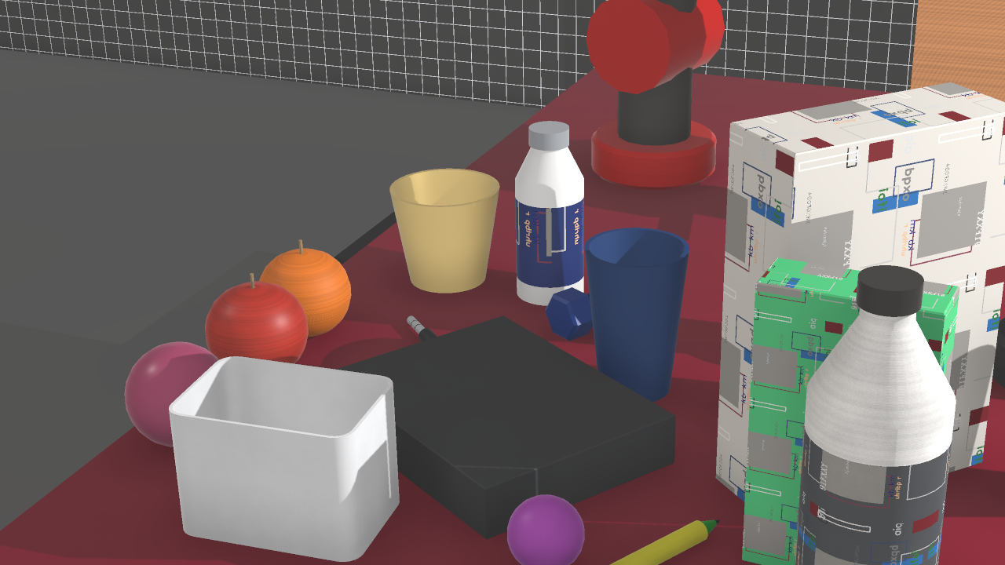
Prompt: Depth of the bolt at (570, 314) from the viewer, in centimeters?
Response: 111.9

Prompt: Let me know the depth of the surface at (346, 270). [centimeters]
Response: 125.7

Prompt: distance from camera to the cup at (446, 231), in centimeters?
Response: 118.2

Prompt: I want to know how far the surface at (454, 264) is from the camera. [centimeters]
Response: 119.8

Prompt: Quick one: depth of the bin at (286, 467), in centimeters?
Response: 86.5

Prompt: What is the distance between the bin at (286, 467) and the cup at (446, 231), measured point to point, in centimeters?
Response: 35.5

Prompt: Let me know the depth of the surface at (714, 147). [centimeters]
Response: 143.0

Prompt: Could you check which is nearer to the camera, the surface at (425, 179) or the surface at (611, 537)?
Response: surface at (611, 537)

